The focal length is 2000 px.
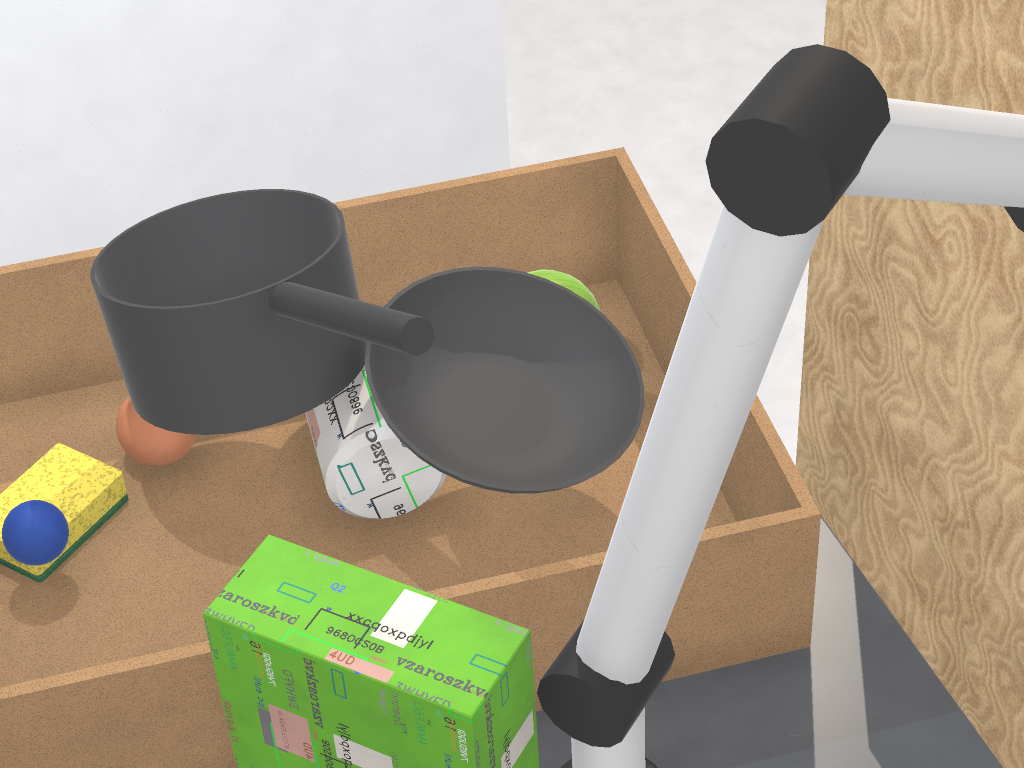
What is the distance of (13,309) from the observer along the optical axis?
1.426 m

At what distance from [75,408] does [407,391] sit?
28.4 centimetres

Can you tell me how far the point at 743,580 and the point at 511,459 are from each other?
0.638ft

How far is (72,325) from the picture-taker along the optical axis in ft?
4.752

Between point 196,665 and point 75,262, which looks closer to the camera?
point 196,665

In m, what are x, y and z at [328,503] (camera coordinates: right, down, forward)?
(-0.127, 0.083, 1.384)

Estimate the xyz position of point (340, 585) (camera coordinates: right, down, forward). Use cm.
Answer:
(-9.0, 10.6, 105.3)

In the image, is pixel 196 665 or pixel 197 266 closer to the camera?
pixel 196 665

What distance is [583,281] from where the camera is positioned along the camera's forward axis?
60.88 inches

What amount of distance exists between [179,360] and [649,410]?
0.357 metres

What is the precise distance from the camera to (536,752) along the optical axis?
1.088m

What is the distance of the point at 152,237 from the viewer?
137.7 centimetres

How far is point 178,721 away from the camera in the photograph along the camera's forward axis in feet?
3.817

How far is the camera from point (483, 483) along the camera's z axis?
1.263 m

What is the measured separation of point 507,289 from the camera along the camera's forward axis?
54.59 inches

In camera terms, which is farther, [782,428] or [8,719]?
[782,428]

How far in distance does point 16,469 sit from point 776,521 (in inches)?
22.16
